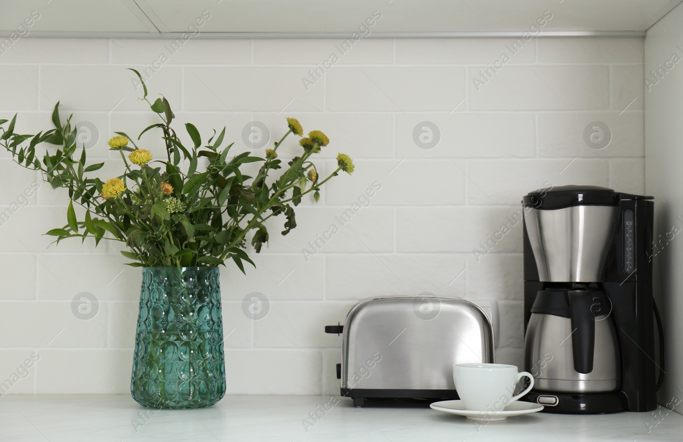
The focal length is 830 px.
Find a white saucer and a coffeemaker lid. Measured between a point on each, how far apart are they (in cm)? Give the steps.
White saucer: pixel (485, 415), depth ≈ 113.7 cm
Coffeemaker lid: pixel (571, 197), depth ≈ 119.3 cm
Offset across the image ≈ 32.8 cm
Depth offset = 119.3 − 113.7 = 5.6 cm
Distance = √(offset across the image² + depth offset²) = √(32.8² + 5.6²) = 33.3 cm
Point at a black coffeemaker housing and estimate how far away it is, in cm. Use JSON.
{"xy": [619, 297], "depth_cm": 120.8}
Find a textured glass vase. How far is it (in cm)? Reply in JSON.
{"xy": [178, 339], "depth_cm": 120.7}
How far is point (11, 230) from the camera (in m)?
1.400
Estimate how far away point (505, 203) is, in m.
1.392
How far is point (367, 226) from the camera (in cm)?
139.4
